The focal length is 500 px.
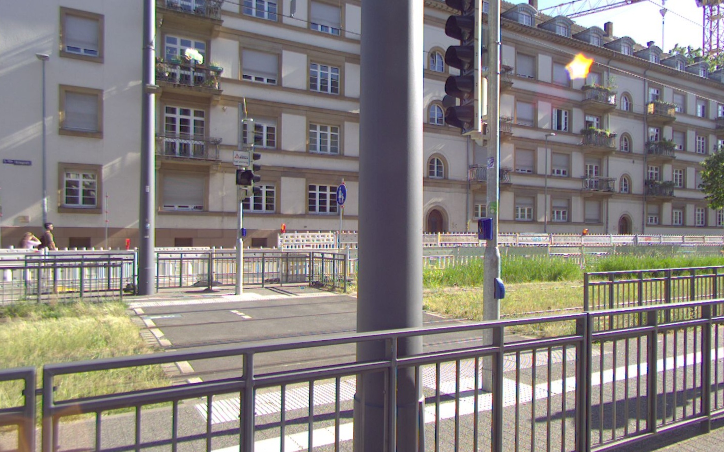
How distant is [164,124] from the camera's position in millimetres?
23758

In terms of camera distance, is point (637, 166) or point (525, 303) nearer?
point (525, 303)

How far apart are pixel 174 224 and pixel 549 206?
2543 centimetres

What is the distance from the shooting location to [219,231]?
24416 mm

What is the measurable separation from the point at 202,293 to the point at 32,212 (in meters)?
13.6

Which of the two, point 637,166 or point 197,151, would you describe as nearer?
point 197,151

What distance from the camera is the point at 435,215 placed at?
31206mm

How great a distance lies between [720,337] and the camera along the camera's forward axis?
22.8ft

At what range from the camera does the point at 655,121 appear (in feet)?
138

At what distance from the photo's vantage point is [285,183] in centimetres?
2609

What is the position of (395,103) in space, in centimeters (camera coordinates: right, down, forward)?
(17, -59, 250)

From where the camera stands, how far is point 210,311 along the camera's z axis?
9.06 meters

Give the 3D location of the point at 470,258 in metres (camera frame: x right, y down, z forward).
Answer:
(3.64, 1.03, 16.68)

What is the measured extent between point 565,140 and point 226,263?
96.0 feet

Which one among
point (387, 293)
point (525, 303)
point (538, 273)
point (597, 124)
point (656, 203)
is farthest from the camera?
point (656, 203)

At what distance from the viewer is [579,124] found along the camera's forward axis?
122 feet

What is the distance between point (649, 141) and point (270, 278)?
39.9 metres

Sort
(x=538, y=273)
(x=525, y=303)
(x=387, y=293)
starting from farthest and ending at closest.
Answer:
(x=538, y=273)
(x=387, y=293)
(x=525, y=303)

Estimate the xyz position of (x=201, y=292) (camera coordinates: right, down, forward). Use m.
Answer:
(-3.80, 1.51, 11.93)

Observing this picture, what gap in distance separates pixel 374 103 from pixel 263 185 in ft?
78.3

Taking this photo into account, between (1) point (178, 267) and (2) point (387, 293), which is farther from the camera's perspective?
(1) point (178, 267)

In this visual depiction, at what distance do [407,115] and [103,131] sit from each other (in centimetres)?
2284

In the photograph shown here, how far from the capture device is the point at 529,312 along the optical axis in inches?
370
